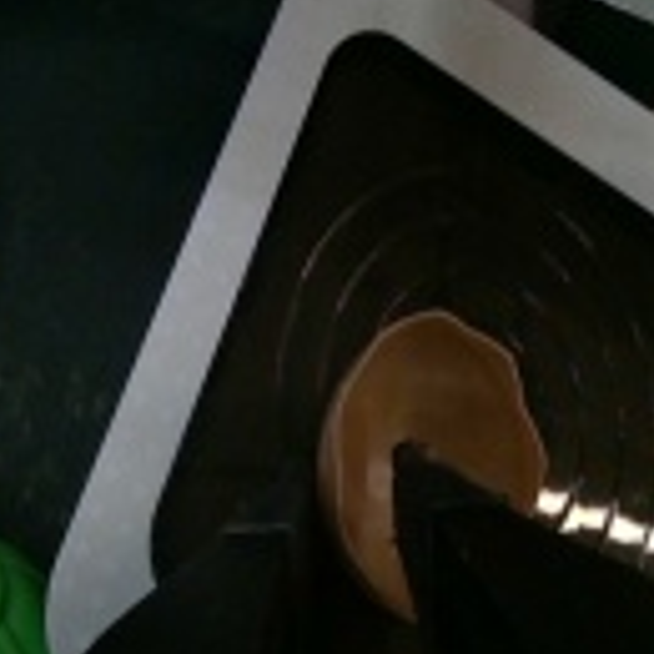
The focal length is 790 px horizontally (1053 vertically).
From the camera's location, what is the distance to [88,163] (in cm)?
19.6

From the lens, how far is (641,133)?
0.187 m

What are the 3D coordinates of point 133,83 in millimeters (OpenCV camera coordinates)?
(-49, -46, 202)

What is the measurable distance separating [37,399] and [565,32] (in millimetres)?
151

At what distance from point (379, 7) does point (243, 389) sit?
0.240 ft

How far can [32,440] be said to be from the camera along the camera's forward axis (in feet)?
0.593

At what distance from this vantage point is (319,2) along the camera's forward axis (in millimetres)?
177

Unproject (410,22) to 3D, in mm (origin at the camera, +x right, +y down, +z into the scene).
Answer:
(19, -52, 180)

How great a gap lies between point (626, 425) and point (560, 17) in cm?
8.6

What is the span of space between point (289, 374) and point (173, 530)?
3.2cm

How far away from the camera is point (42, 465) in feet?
0.591

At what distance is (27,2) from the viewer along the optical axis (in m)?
0.201

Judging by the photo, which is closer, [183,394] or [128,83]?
[183,394]

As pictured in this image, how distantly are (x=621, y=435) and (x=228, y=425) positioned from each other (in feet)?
0.282

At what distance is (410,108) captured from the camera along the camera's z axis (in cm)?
17.7

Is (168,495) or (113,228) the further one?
(113,228)

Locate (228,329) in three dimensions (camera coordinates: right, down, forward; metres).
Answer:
(-0.019, 0.000, 0.158)

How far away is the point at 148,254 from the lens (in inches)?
7.64

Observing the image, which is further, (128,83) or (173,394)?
(128,83)

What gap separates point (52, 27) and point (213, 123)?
0.144ft

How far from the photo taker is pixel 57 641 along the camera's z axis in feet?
0.458
